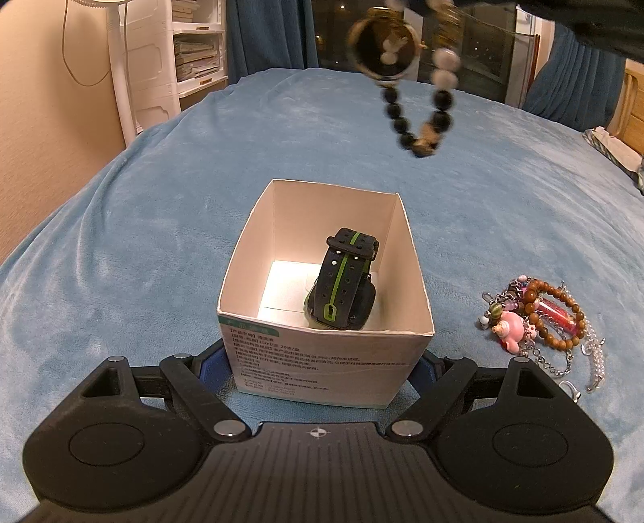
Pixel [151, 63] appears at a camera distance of 682 mm.
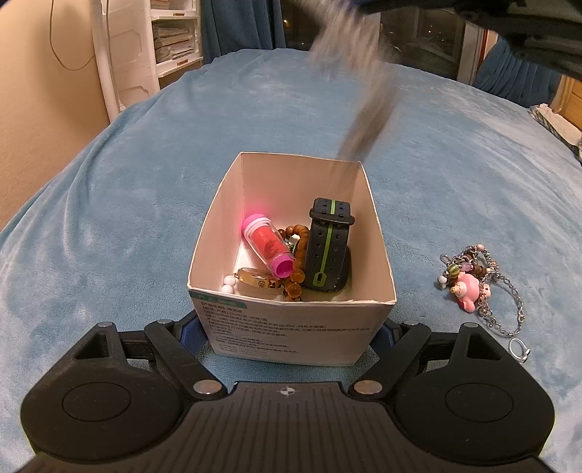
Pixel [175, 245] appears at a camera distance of 197 mm.
